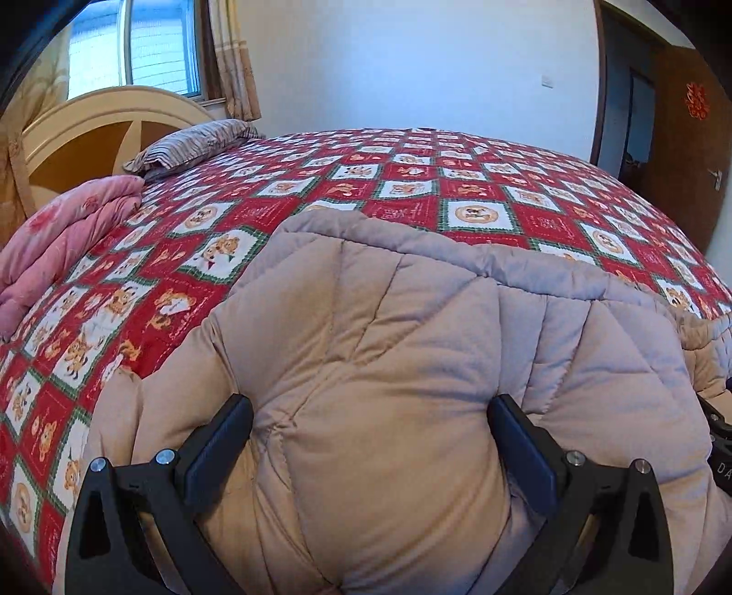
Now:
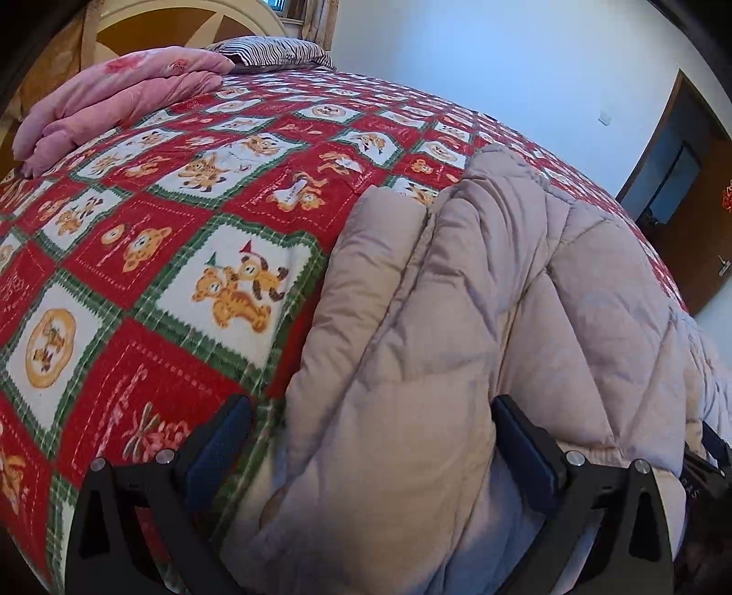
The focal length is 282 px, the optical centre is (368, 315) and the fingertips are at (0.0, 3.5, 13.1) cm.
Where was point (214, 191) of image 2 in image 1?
[78, 377]
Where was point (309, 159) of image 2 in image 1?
[142, 313]
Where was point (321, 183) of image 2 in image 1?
[137, 353]
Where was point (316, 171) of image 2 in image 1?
[142, 332]
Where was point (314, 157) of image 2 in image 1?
[149, 307]
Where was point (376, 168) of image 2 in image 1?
[215, 289]
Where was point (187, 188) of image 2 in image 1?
[67, 375]
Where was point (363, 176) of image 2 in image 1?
[187, 316]
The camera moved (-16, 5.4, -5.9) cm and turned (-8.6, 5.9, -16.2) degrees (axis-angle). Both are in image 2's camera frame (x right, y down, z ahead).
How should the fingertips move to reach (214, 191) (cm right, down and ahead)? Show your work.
Same point in image 1: (78, 377)
Lens distortion: too large to triangulate
Depth ≈ 17.7 cm
Right of the camera ≈ -11.8 cm
Down from the camera ≈ -9.5 cm
Offset = (right, down, depth) - fingertips = (-11.8, -9.5, 17.7) - (0.0, 3.5, 13.1) = (-11.8, -13.0, 4.6) cm
If I closed now, would that point be between the fingertips? no
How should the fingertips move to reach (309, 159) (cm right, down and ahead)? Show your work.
Same point in image 1: (142, 313)
Lens distortion: too large to triangulate
Depth ≈ 23.3 cm
Right of the camera ≈ -5.6 cm
Down from the camera ≈ -14.7 cm
Offset = (right, down, depth) - fingertips = (-5.6, -14.7, 23.3) - (0.0, 3.5, 13.1) = (-5.6, -18.2, 10.2) cm
If I closed now, would that point be between the fingertips? no
